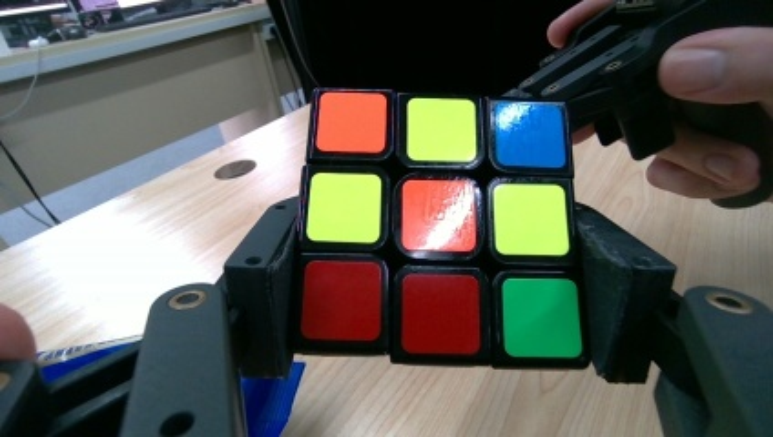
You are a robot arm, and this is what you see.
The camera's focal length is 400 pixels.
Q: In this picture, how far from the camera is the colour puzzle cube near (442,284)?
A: 8.0 centimetres
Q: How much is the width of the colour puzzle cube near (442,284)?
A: 5.8 centimetres
